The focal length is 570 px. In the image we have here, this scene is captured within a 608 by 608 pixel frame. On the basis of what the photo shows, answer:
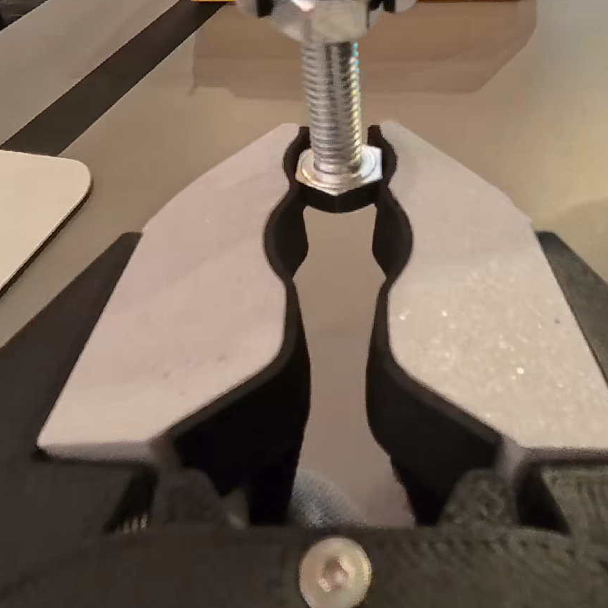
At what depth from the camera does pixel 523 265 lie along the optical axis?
0.086 m

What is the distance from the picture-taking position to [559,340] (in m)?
0.076

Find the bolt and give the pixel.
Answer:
(332, 103)

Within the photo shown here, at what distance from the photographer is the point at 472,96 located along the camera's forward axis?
0.310 metres

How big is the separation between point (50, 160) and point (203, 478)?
319 millimetres

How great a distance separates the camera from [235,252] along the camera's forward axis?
90 millimetres

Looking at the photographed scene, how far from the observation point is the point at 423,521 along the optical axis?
0.191 metres

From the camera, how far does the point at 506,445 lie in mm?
67

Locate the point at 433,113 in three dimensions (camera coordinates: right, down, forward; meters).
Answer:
(0.074, -0.111, 0.306)

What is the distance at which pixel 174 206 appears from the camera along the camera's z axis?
9.9cm

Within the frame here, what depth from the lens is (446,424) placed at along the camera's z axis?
0.069 meters

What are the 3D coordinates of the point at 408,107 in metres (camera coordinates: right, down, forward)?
(0.062, -0.117, 0.314)
